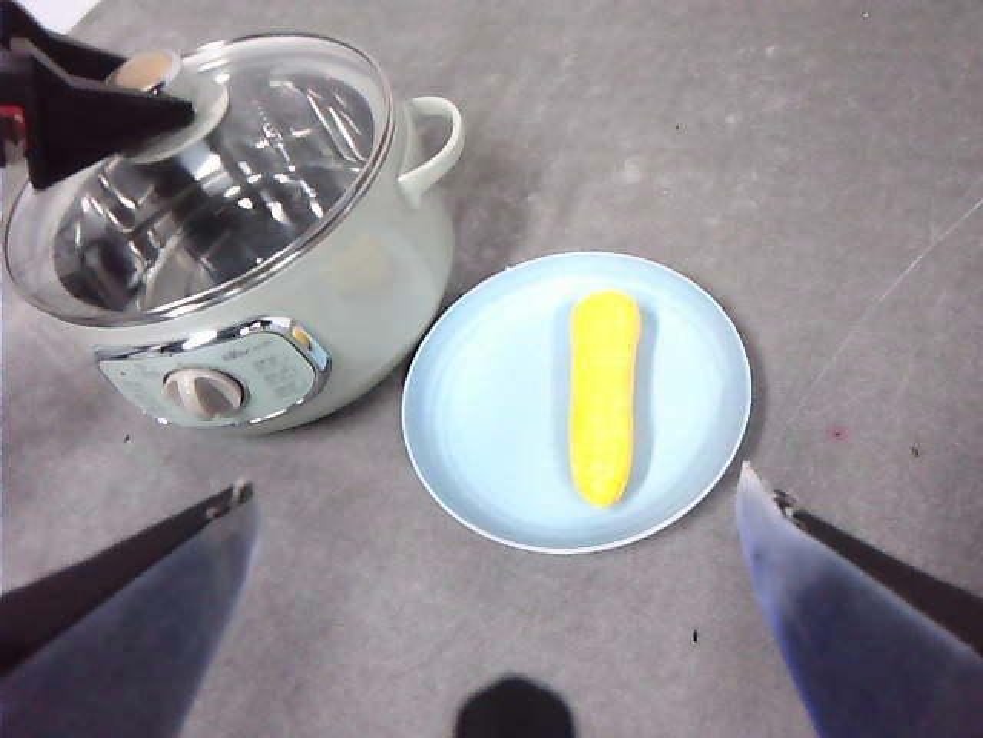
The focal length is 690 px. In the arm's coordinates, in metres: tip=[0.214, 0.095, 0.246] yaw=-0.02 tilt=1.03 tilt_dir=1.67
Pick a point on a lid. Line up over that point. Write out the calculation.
Lid: pixel (200, 169)
Going straight down, the gripper lands at: (597, 731)
Error right in the picture ≈ -0.241 m
Error up in the picture ≈ 0.341 m
Picture right, in the arm's axes = (cos(yaw), sin(yaw)) = (cos(-0.02), sin(-0.02)) = (1.000, -0.020)
Picture up, in the arm's axes = (-sin(yaw), cos(yaw)) = (0.020, 1.000)
Move = error right * picture right + error up * picture up = -0.241 * (1.000, -0.020) + 0.341 * (0.020, 1.000) = (-0.234, 0.346) m
Goal = tip + move = (0.214, 0.095) + (-0.234, 0.346) = (-0.020, 0.441) m
Distance to move = sqrt((-0.234)^2 + 0.346^2) = 0.418 m
Lined up to begin with (within 0.02 m)? 0.418 >= 0.02, so no
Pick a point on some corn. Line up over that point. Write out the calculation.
Corn: pixel (604, 397)
Going straight down, the gripper lands at: (597, 731)
Error right in the picture ≈ 0.020 m
Error up in the picture ≈ 0.153 m
Picture right, in the arm's axes = (cos(yaw), sin(yaw)) = (cos(-0.02), sin(-0.02)) = (1.000, -0.020)
Picture up, in the arm's axes = (-sin(yaw), cos(yaw)) = (0.020, 1.000)
Move = error right * picture right + error up * picture up = 0.020 * (1.000, -0.020) + 0.153 * (0.020, 1.000) = (0.023, 0.153) m
Goal = tip + move = (0.214, 0.095) + (0.023, 0.153) = (0.237, 0.248) m
Distance to move = sqrt(0.023^2 + 0.153^2) = 0.155 m
Lined up to begin with (within 0.02 m)? 0.155 >= 0.02, so no
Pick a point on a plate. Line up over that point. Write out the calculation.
Plate: pixel (476, 415)
Going straight down, the gripper lands at: (597, 731)
Error right in the picture ≈ -0.058 m
Error up in the picture ≈ 0.172 m
Picture right, in the arm's axes = (cos(yaw), sin(yaw)) = (cos(-0.02), sin(-0.02)) = (1.000, -0.020)
Picture up, in the arm's axes = (-sin(yaw), cos(yaw)) = (0.020, 1.000)
Move = error right * picture right + error up * picture up = -0.058 * (1.000, -0.020) + 0.172 * (0.020, 1.000) = (-0.055, 0.173) m
Goal = tip + move = (0.214, 0.095) + (-0.055, 0.173) = (0.159, 0.268) m
Distance to move = sqrt((-0.055)^2 + 0.173^2) = 0.182 m
Lined up to begin with (within 0.02 m)? 0.182 >= 0.02, so no
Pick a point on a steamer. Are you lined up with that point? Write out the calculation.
Steamer: pixel (354, 262)
Going straight down, the gripper lands at: (597, 731)
Error right in the picture ≈ -0.104 m
Error up in the picture ≈ 0.209 m
Picture right, in the arm's axes = (cos(yaw), sin(yaw)) = (cos(-0.02), sin(-0.02)) = (1.000, -0.020)
Picture up, in the arm's axes = (-sin(yaw), cos(yaw)) = (0.020, 1.000)
Move = error right * picture right + error up * picture up = -0.104 * (1.000, -0.020) + 0.209 * (0.020, 1.000) = (-0.100, 0.211) m
Goal = tip + move = (0.214, 0.095) + (-0.100, 0.211) = (0.114, 0.306) m
Distance to move = sqrt((-0.100)^2 + 0.211^2) = 0.233 m
Lined up (within 0.02 m)? 0.233 >= 0.02, so no
